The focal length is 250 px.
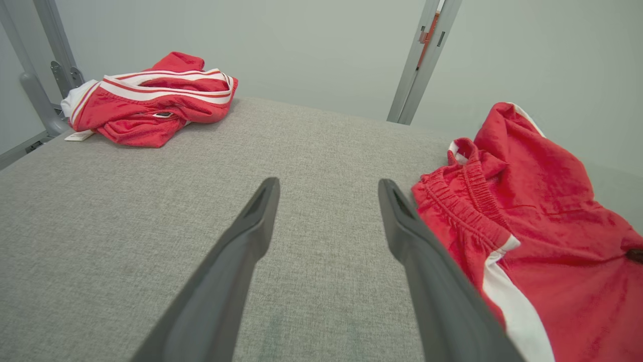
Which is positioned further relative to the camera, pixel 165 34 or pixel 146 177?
pixel 165 34

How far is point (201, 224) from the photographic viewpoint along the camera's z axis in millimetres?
197

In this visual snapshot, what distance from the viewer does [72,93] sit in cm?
28.7

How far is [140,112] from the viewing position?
274 mm

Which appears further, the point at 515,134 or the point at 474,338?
the point at 515,134

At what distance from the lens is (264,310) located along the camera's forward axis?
15.7 centimetres

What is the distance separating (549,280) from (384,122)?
302mm

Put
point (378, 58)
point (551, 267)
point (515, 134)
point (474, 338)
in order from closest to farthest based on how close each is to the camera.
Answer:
point (474, 338)
point (551, 267)
point (515, 134)
point (378, 58)

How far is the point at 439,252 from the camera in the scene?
6.9 cm

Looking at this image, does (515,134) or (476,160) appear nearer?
(476,160)

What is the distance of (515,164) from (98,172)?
1.429ft

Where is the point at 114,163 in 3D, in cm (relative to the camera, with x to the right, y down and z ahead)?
(-20.8, -0.9, 24.1)

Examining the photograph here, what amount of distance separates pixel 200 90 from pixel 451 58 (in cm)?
61.1

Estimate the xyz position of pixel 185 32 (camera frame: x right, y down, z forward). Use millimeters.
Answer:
(-360, -375, 638)

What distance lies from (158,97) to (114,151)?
76mm

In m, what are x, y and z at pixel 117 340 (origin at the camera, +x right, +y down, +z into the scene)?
(-0.117, 0.097, 0.134)

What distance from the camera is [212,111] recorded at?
0.979 ft

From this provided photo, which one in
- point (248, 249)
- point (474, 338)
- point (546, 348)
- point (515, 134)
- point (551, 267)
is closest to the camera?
point (474, 338)

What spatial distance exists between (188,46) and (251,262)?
77.2cm

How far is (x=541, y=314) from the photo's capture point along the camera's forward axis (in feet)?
0.574

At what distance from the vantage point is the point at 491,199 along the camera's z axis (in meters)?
0.220

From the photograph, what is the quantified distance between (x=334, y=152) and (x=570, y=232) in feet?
0.814

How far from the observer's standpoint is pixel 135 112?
271mm
